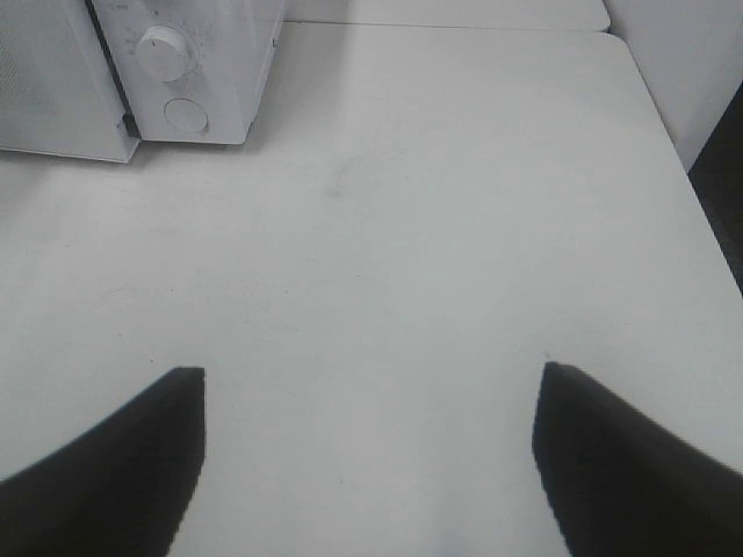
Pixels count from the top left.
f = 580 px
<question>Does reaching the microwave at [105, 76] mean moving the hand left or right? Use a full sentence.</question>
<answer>Aligning the TCP with the microwave at [105, 76] requires a shift to the left.</answer>
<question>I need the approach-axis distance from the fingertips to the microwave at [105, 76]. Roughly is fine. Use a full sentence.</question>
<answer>Projected onto the approach axis, the distance from the fingertips to the microwave at [105, 76] comes to 39 cm.</answer>
